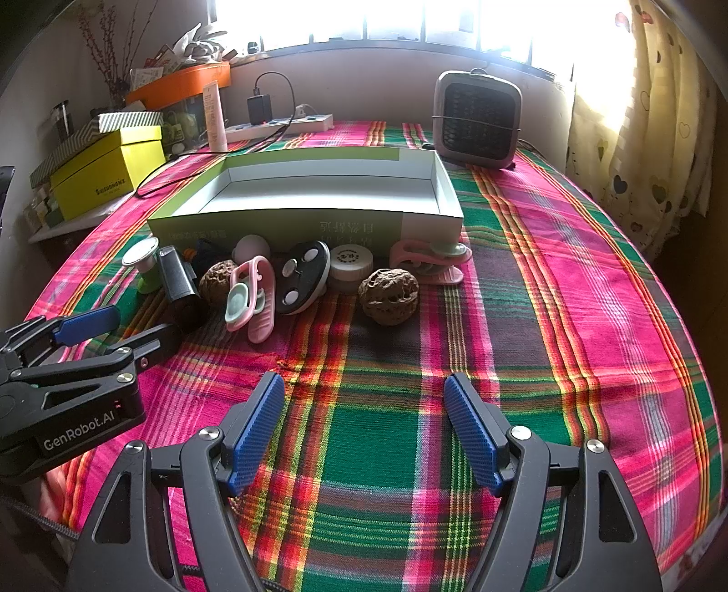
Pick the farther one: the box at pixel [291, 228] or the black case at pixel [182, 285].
It would be the box.

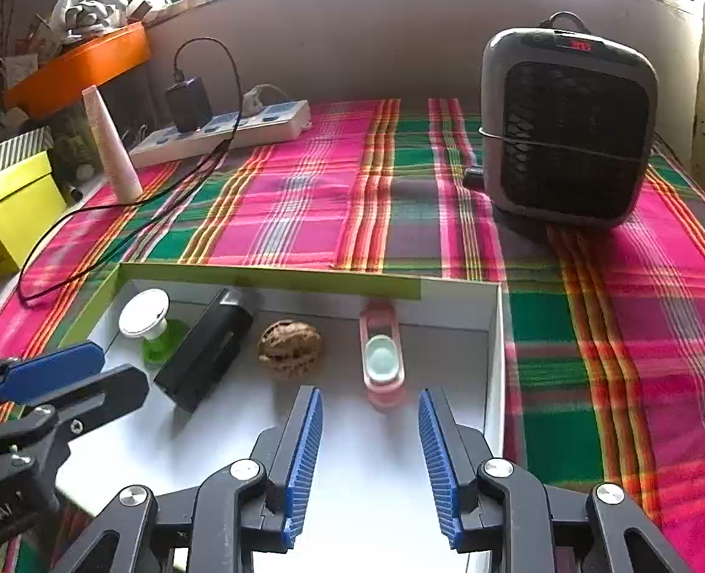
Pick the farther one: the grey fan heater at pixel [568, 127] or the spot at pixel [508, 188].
It would be the spot at pixel [508, 188].

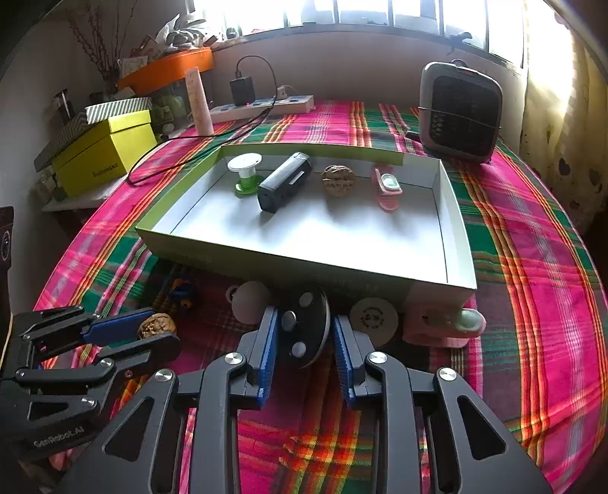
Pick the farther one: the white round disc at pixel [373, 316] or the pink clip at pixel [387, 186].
It would be the pink clip.

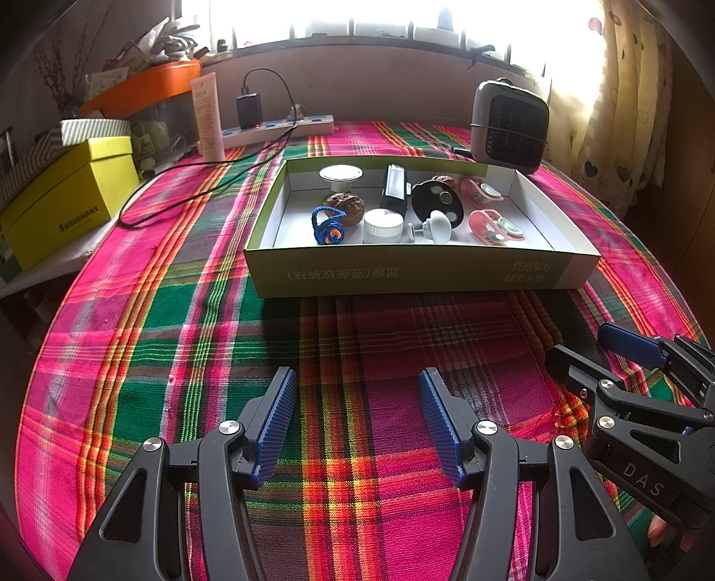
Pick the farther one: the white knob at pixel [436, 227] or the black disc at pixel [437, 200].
It would be the black disc.

